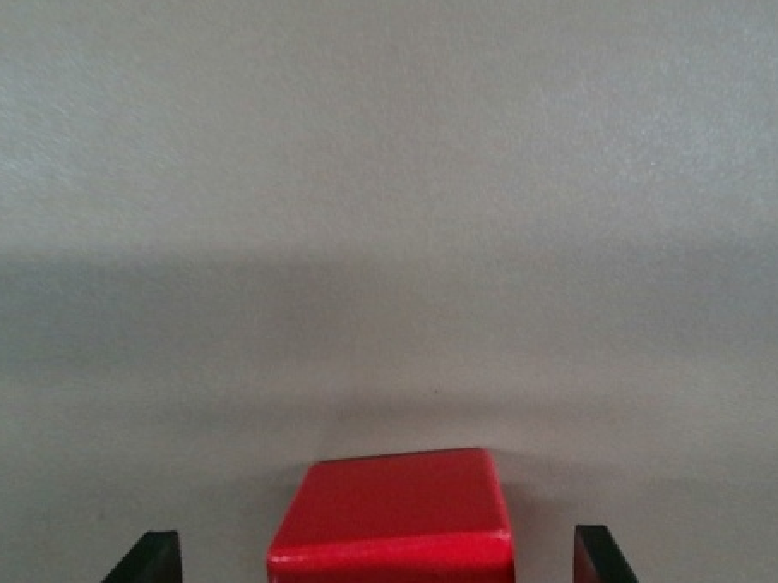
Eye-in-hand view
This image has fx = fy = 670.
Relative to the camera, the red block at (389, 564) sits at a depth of 5.1 in.
